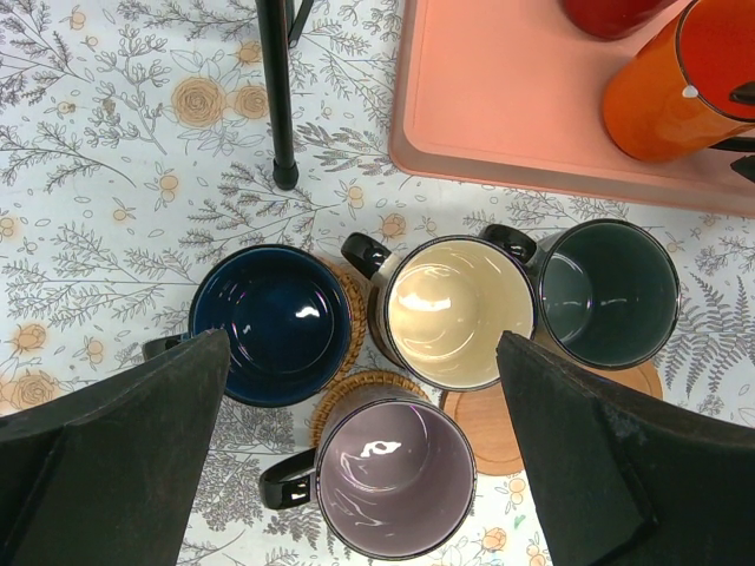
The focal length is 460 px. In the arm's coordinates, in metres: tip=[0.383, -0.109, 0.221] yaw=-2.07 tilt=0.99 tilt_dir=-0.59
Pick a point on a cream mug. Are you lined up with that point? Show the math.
Cream mug: at (444, 301)
Where the gripper would land, going straight down: (340, 340)
Error right in the picture ≈ 0.081 m
Error up in the picture ≈ 0.028 m
Picture right, in the arm's axes = (cos(yaw), sin(yaw)) = (cos(-2.07), sin(-2.07)) = (-0.479, -0.878)
Picture up, in the arm's axes = (-sin(yaw), cos(yaw)) = (0.878, -0.479)
Move = error right × picture right + error up × picture up = 0.081 × (-0.479, -0.878) + 0.028 × (0.878, -0.479) = (-0.014, -0.085) m
New position = tip + move = (0.383, -0.109) + (-0.014, -0.085) = (0.369, -0.194) m
Distance to move = √((-0.014)² + (-0.085)²) = 0.086 m
Lined up (within 0.02 m)? 0.086 ≥ 0.02, so no
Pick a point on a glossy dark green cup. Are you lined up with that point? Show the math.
Glossy dark green cup: at (604, 280)
Where the gripper would land, going straight down: (340, 340)
Error right in the picture ≈ 0.194 m
Error up in the picture ≈ 0.043 m
Picture right, in the arm's axes = (cos(yaw), sin(yaw)) = (cos(-2.07), sin(-2.07)) = (-0.479, -0.878)
Picture up, in the arm's axes = (-sin(yaw), cos(yaw)) = (0.878, -0.479)
Move = error right × picture right + error up × picture up = 0.194 × (-0.479, -0.878) + 0.043 × (0.878, -0.479) = (-0.055, -0.191) m
New position = tip + move = (0.383, -0.109) + (-0.055, -0.191) = (0.328, -0.300) m
Distance to move = √((-0.055)² + (-0.191)²) = 0.199 m
Lined up (within 0.02 m)? 0.199 ≥ 0.02, so no
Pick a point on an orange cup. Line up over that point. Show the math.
Orange cup: at (669, 106)
Where the gripper would land, going straight down: (340, 340)
Error right in the picture ≈ 0.212 m
Error up in the picture ≈ 0.151 m
Picture right, in the arm's axes = (cos(yaw), sin(yaw)) = (cos(-2.07), sin(-2.07)) = (-0.479, -0.878)
Picture up, in the arm's axes = (-sin(yaw), cos(yaw)) = (0.878, -0.479)
Move = error right × picture right + error up × picture up = 0.212 × (-0.479, -0.878) + 0.151 × (0.878, -0.479) = (0.031, -0.258) m
New position = tip + move = (0.383, -0.109) + (0.031, -0.258) = (0.414, -0.367) m
Distance to move = √(0.031² + (-0.258)²) = 0.260 m
Already lined up (within 0.02 m)? 0.260 ≥ 0.02, so no
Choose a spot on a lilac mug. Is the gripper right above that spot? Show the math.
Lilac mug: at (389, 474)
Where the gripper would land, going straight down: (340, 340)
Error right in the picture ≈ 0.042 m
Error up in the picture ≈ -0.096 m
Picture right, in the arm's axes = (cos(yaw), sin(yaw)) = (cos(-2.07), sin(-2.07)) = (-0.479, -0.878)
Picture up, in the arm's axes = (-sin(yaw), cos(yaw)) = (0.878, -0.479)
Move = error right × picture right + error up × picture up = 0.042 × (-0.479, -0.878) + (-0.096) × (0.878, -0.479) = (-0.104, 0.009) m
New position = tip + move = (0.383, -0.109) + (-0.104, 0.009) = (0.279, -0.100) m
Distance to move = √((-0.104)² + 0.009²) = 0.104 m
Lined up (within 0.02 m)? 0.104 ≥ 0.02, so no
